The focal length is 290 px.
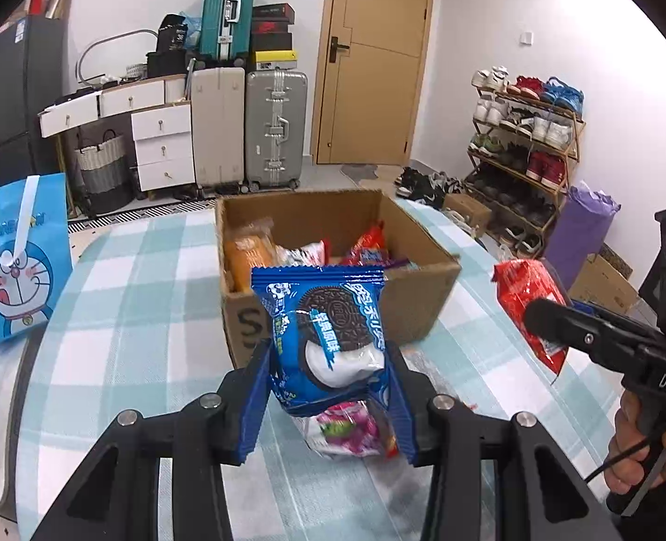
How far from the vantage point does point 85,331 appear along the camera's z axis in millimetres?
242

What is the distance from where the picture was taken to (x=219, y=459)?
0.204 feet

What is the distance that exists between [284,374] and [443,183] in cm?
212.1

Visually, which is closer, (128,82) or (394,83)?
(128,82)

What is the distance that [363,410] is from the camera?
18.7 cm

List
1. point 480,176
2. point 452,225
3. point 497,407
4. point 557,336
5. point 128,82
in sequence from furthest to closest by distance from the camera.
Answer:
1. point 480,176
2. point 128,82
3. point 452,225
4. point 497,407
5. point 557,336

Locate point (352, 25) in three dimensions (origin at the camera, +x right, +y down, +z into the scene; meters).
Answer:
(0.163, -1.918, 1.643)

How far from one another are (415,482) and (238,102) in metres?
1.732

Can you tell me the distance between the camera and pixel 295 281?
4.90 inches

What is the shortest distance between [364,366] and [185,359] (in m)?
0.224

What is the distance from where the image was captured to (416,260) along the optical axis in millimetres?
294

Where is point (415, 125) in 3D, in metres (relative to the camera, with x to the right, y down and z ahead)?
(0.788, -1.380, 2.433)

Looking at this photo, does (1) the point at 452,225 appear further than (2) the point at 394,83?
No

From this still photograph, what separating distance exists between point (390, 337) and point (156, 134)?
1.667 meters

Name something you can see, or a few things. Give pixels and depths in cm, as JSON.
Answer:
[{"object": "orange wrapped bun", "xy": [248, 253], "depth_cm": 25.5}]

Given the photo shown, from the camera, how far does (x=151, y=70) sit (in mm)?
1076

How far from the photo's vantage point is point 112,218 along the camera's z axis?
1.335 metres

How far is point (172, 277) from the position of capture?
0.342 metres
